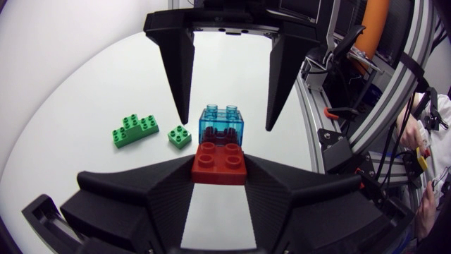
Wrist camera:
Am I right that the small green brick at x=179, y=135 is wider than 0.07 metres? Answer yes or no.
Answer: no
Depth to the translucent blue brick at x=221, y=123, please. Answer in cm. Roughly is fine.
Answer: ~11 centimetres
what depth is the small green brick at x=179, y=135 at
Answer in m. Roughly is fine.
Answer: ~0.28 metres
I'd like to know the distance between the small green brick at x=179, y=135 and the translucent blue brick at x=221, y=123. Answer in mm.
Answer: ~184 millimetres
